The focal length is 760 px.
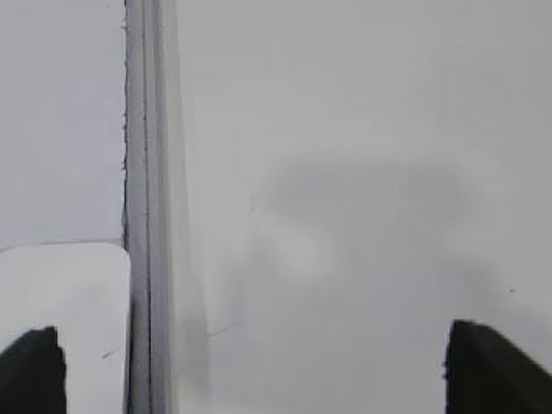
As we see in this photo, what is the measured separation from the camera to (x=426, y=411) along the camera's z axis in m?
0.323

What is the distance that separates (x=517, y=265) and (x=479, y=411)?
27.7cm

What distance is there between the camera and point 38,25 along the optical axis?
45.1 centimetres

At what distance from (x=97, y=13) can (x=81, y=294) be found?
212 millimetres

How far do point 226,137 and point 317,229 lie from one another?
0.250 ft

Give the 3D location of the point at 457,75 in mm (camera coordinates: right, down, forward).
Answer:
(105, -76, 446)

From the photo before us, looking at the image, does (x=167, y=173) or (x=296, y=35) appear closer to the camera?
(x=167, y=173)

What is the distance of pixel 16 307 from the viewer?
1.027 feet

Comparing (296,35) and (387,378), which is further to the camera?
(296,35)

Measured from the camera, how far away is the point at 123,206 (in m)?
0.369

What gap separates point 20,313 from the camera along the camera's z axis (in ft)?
1.021

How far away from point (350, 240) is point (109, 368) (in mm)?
138

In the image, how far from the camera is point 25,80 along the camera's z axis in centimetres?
42.4

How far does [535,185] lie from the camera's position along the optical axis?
39.7cm

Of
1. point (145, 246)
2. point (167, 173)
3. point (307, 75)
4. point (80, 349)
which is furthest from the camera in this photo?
point (307, 75)

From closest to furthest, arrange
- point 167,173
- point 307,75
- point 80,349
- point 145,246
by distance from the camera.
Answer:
point 80,349 < point 145,246 < point 167,173 < point 307,75

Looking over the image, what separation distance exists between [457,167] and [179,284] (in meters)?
0.159

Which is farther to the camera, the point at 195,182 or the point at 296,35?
the point at 296,35

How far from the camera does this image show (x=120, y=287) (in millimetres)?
317

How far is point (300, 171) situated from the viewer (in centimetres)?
39.9

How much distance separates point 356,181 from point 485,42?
0.448ft

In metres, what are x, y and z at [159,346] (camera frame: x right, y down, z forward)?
(-0.049, 0.059, 0.321)

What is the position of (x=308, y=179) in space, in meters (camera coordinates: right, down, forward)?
(0.017, -0.014, 0.396)
